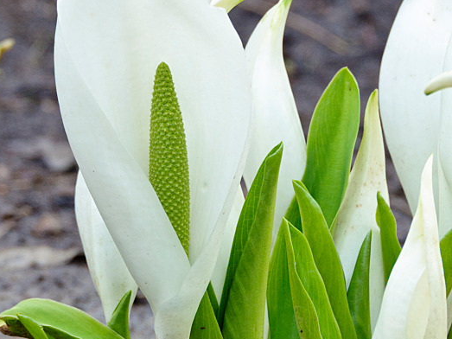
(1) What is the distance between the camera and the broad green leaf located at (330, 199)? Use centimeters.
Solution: 49cm
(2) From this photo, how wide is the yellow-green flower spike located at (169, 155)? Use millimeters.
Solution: 11mm
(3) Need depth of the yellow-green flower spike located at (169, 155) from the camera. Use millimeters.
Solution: 426mm
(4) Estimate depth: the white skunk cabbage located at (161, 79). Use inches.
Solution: 17in
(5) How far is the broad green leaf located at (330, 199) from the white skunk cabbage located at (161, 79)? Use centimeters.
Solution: 10cm
